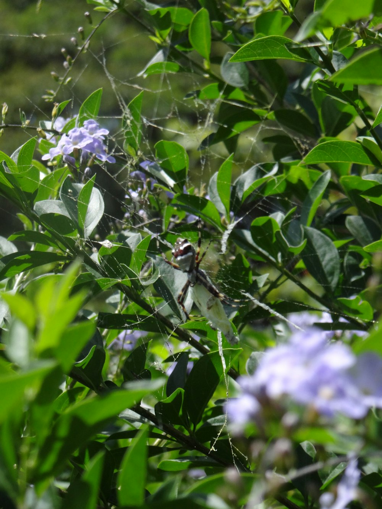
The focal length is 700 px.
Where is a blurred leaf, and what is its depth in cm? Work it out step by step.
Pixel: (321, 258)
Edge pixels: (309, 227), (333, 291)
Size in the image = sqrt((333 - 309)^2 + (291 - 227)^2) = 68 px
Actual size: about 3.3 cm
Distance = focal length * actual size / size in the image = 700 * 3.3 / 68 = 34.0 cm
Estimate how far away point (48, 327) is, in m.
0.19
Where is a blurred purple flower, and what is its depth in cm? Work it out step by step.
Pixel: (82, 142)
Edge pixels: (42, 156), (104, 139)
Size in the image = sqrt((104 - 42)^2 + (156 - 139)^2) = 64 px
Actual size: about 3.1 cm
Distance = focal length * actual size / size in the image = 700 * 3.1 / 64 = 33.9 cm
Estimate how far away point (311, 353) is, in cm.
18.9
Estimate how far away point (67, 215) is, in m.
0.30
